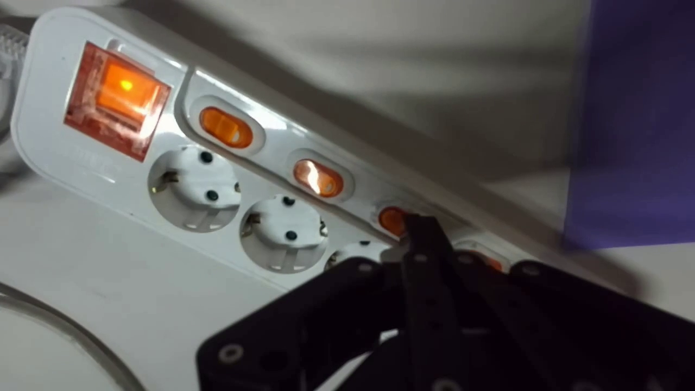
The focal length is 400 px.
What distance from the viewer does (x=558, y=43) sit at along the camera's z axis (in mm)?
178

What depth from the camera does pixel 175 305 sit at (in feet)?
0.812

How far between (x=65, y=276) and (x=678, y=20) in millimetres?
343

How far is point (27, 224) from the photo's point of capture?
0.225 m

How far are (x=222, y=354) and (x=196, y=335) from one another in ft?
0.642

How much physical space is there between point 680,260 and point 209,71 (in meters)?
0.262

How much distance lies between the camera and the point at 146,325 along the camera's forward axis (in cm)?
25.5

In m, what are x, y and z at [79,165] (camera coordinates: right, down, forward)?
(-0.112, -0.013, 0.165)

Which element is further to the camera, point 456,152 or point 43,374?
point 43,374

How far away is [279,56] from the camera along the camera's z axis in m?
0.183

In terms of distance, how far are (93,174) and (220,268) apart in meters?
0.092

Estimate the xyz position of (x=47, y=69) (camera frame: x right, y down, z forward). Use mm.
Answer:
(-113, -48, 150)

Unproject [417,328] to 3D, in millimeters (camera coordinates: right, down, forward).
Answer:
(15, 29, 88)

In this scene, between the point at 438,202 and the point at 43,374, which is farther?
the point at 43,374

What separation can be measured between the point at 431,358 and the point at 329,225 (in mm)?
102

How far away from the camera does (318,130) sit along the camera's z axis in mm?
166

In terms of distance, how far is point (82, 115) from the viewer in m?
0.157

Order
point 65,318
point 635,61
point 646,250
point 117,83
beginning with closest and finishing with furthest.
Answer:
1. point 117,83
2. point 635,61
3. point 646,250
4. point 65,318

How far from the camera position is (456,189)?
20.8 cm

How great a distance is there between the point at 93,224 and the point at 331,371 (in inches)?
7.19

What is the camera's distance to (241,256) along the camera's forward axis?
7.09 inches

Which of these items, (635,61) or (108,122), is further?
(635,61)

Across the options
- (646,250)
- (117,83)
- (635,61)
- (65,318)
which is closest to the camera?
(117,83)
